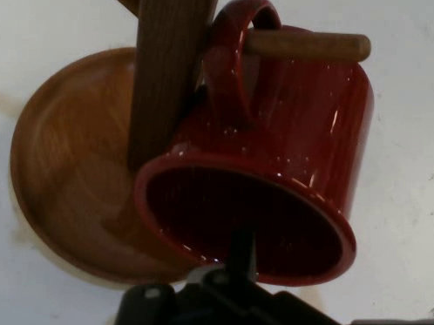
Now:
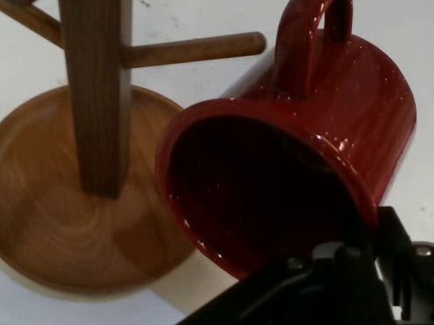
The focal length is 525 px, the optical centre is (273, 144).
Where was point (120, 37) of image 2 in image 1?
[207, 17]
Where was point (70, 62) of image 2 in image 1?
[142, 34]
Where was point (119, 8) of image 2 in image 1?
out of view
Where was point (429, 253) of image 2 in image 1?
on the gripper
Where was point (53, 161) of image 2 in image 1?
[97, 127]
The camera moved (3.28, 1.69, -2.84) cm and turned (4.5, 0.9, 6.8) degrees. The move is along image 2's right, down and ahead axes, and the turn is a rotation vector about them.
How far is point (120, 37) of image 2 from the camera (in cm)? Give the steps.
Match in image 1: (207, 17)
Lens distortion: small
Without the rotation = (207, 17) rotated by (-4.5, -0.9, -6.8) degrees = (188, 69)
Parallax in x = 188 − 120 = 68 px
Pixels from centre = 188 − 273 = -85 px
Depth = (focal length × move right − pixels from centre × move ahead) ÷ parallax = (525 × 3.28 − (-85) × (-2.84)) ÷ 68 = (1722 − 241.4) ÷ 68 = 1480.6 ÷ 68 = 21.8 cm
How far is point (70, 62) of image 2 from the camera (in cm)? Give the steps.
Match in image 1: (142, 34)
Lens distortion: small
Without the rotation = (142, 34) rotated by (-4.5, -0.9, -6.8) degrees = (125, 93)
Parallax in x = 125 − 70 = 55 px
Pixels from centre = 125 − 273 = -148 px
Depth = (focal length × move right − pixels from centre × move ahead) ÷ parallax = (525 × 3.28 − (-148) × (-2.84)) ÷ 55 = (1722 − 420.32) ÷ 55 = 1301.68 ÷ 55 = 23.7 cm
